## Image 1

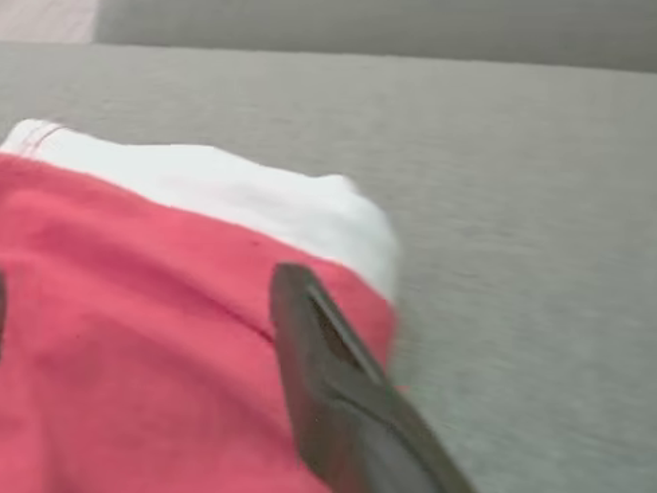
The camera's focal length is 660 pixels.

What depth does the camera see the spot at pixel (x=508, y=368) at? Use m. Approx. 0.219 m.
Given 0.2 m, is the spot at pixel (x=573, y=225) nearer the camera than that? Nope.
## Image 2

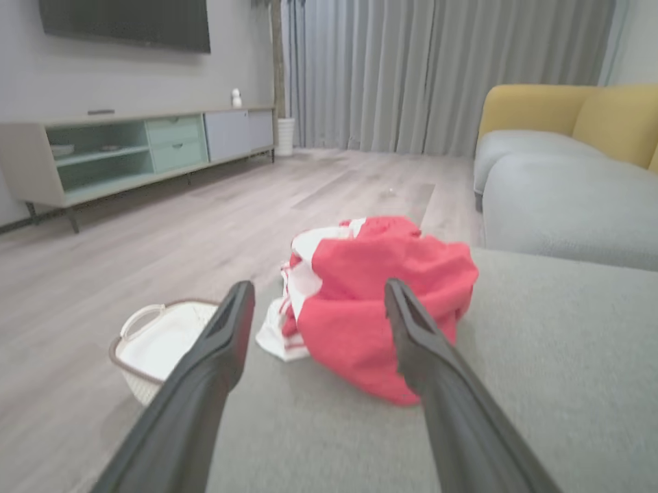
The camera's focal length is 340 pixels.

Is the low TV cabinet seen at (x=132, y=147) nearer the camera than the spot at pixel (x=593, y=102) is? Yep.
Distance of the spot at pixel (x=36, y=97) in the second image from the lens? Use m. Approx. 1.602 m.
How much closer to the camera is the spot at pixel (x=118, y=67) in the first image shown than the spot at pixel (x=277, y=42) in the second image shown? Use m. 2.841 m.
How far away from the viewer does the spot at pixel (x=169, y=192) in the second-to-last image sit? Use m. Approx. 0.206 m.
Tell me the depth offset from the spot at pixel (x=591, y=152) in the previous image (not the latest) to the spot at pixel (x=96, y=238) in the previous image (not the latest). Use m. Approx. -0.116 m.
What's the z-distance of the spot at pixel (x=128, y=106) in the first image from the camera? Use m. Approx. 0.318 m.
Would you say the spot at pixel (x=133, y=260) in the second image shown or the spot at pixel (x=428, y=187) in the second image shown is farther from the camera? The spot at pixel (x=428, y=187) in the second image shown.
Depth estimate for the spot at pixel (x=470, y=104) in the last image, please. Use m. Approx. 3.505 m.
